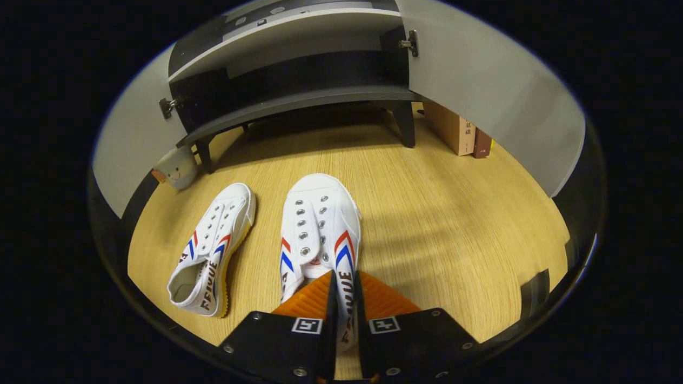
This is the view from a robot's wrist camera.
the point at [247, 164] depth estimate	33.3 centimeters
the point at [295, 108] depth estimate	22.4 centimeters
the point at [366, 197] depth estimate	22.6 centimeters
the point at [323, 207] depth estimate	16.9 centimeters
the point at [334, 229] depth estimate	14.9 centimeters
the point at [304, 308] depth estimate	7.9 centimeters
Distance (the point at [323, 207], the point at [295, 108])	17.6 centimeters
